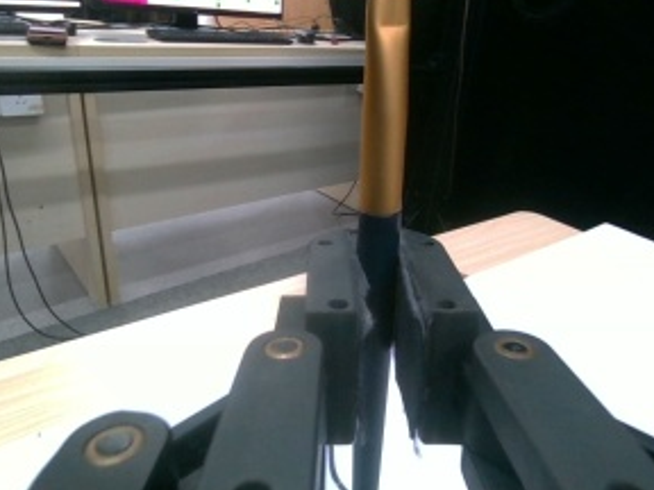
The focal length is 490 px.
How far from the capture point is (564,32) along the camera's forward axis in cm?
129.5

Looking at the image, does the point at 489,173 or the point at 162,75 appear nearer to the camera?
the point at 162,75

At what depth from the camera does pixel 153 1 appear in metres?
1.444

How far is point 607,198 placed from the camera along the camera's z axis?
1.266m

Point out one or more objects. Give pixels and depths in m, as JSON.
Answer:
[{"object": "pen", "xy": [384, 116], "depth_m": 0.087}]

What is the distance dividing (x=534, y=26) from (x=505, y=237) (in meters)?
1.067

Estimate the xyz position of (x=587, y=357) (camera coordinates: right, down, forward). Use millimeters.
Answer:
(189, 82, 357)

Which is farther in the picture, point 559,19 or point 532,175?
point 532,175

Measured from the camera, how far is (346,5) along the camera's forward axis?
2023 mm

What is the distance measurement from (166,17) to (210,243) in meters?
0.770

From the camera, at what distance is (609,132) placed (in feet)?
4.048

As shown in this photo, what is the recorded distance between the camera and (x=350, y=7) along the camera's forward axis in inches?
79.13

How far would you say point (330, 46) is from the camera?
166.4 cm

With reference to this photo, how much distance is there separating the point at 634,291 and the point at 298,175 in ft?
4.554

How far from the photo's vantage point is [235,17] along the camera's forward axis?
167.7 cm

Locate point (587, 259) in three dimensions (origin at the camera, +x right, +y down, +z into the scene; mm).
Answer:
(265, 15, 500)

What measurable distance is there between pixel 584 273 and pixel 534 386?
1.533 feet

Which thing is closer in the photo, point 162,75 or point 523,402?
point 523,402
